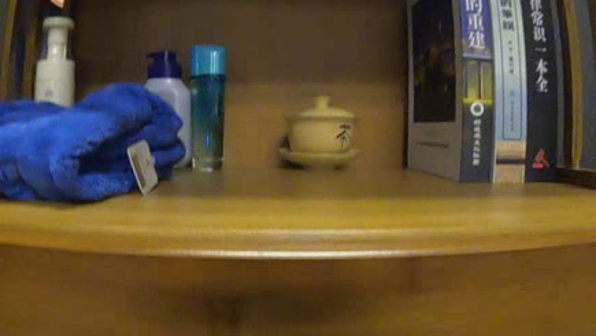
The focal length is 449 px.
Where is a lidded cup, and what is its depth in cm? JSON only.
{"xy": [321, 132], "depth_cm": 47.9}
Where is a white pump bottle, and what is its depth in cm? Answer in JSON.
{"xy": [55, 63], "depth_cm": 44.8}
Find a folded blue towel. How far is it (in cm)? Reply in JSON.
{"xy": [43, 146], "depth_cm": 22.6}
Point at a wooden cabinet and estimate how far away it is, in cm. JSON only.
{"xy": [269, 310], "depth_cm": 19.2}
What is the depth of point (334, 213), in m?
0.248
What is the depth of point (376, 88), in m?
0.570
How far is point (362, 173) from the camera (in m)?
0.472
